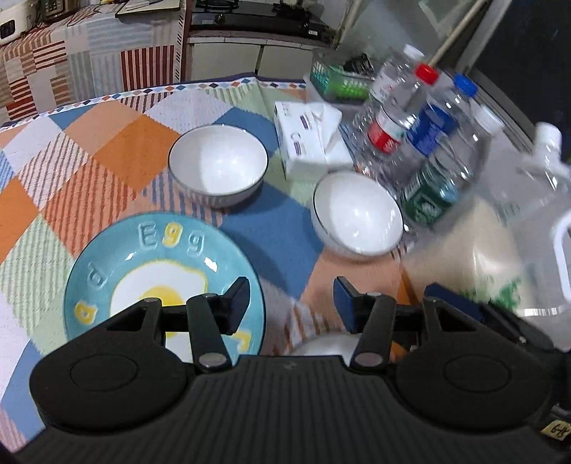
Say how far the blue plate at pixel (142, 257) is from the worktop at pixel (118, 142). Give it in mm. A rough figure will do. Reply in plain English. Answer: Straight-line distance, the blue plate at pixel (142, 257) to the worktop at pixel (118, 142): 220 millimetres.
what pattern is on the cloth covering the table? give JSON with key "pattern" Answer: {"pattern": "multicoloured patches, some with polka dots, stripes or checks"}
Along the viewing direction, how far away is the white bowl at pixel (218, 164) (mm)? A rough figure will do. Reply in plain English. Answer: The distance from the camera to the white bowl at pixel (218, 164) is 334 millimetres.
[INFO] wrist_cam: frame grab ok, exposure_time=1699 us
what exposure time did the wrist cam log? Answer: The logged exposure time was 1699 us.
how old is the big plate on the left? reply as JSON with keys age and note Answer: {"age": null, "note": "can't tell the plate's age from a photo"}
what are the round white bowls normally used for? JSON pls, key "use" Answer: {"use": "holding or serving food"}
